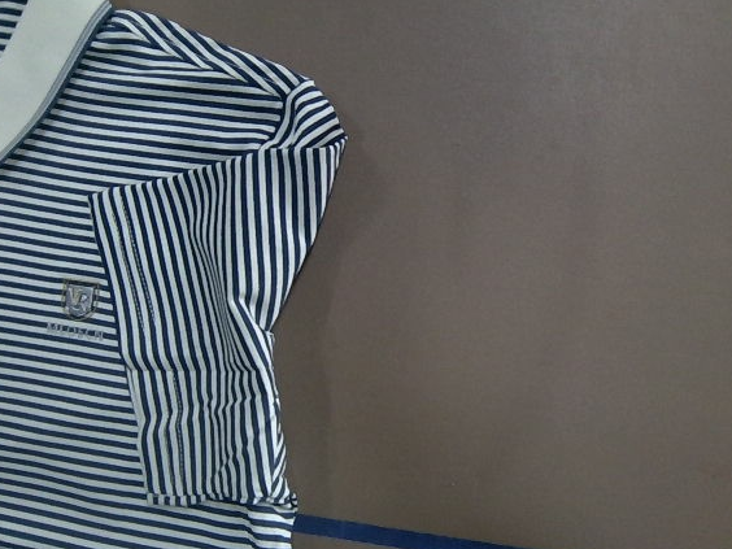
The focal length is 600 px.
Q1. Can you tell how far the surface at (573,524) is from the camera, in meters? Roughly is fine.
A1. 0.29 meters

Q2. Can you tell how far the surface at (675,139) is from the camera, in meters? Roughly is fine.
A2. 0.29 meters

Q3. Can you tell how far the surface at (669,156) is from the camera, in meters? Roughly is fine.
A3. 0.29 meters

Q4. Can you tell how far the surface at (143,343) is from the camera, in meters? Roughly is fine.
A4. 0.31 meters

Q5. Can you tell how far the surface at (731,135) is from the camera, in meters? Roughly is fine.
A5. 0.29 meters

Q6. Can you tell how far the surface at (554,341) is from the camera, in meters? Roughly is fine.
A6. 0.29 meters

